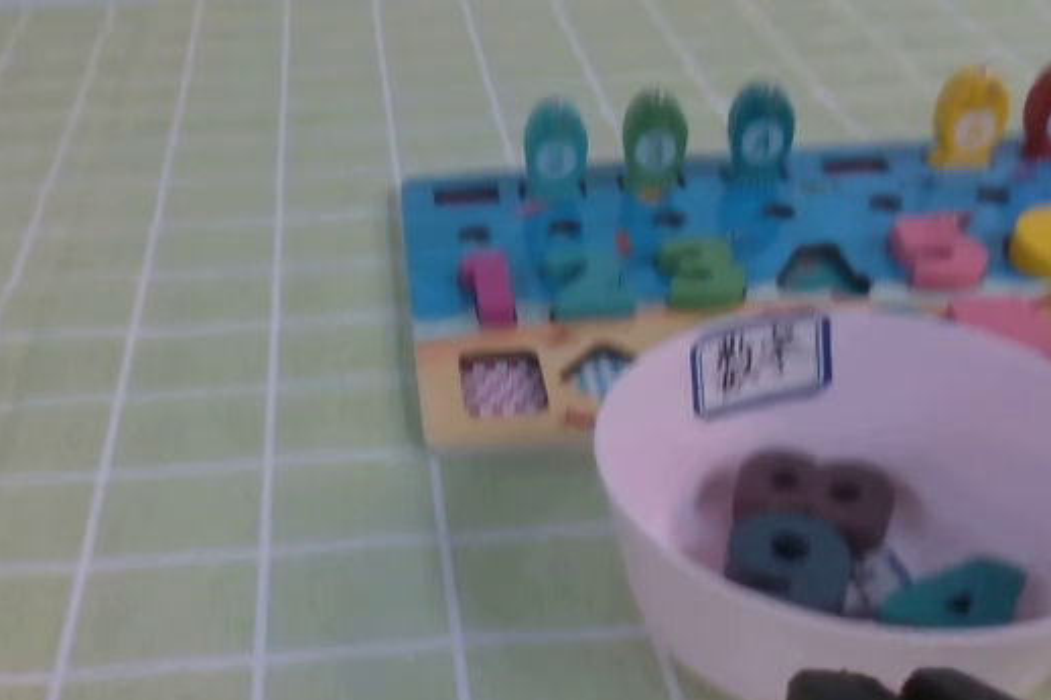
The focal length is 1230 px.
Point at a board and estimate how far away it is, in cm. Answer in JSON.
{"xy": [550, 272], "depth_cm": 42.7}
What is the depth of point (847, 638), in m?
0.238
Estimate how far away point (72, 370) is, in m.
0.417
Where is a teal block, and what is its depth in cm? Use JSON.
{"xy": [974, 593], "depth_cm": 29.2}
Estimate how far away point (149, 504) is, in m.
0.357
